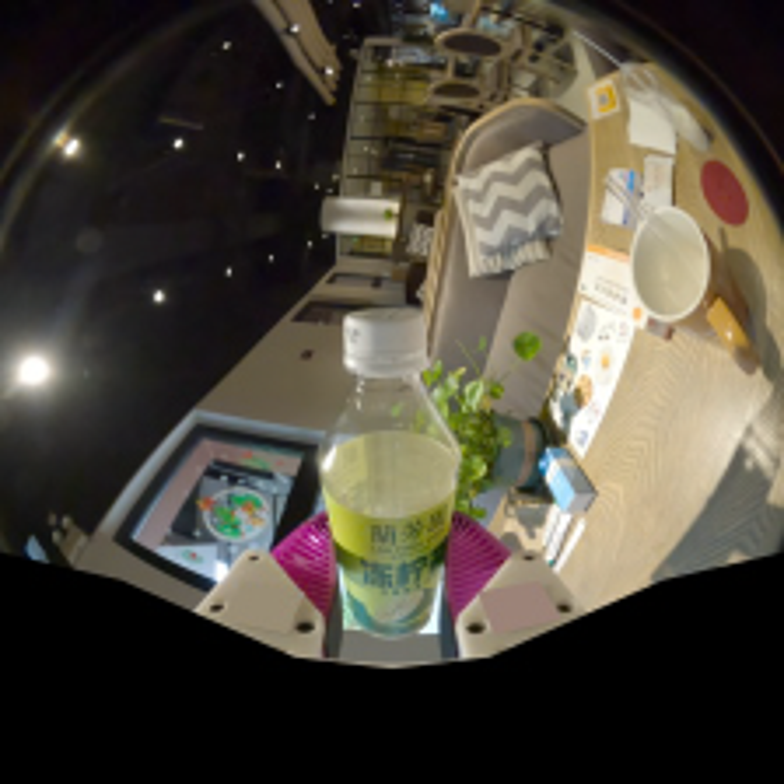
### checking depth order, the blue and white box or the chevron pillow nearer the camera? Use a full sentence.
Depth-wise, of the blue and white box and the chevron pillow, the nearer is the blue and white box.

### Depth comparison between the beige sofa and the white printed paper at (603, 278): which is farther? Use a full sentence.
Between the beige sofa and the white printed paper at (603, 278), the greater distance from the camera belongs to the beige sofa.

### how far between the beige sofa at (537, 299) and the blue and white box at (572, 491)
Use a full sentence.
distance from the beige sofa at (537, 299) to the blue and white box at (572, 491) is roughly 85.9 centimeters

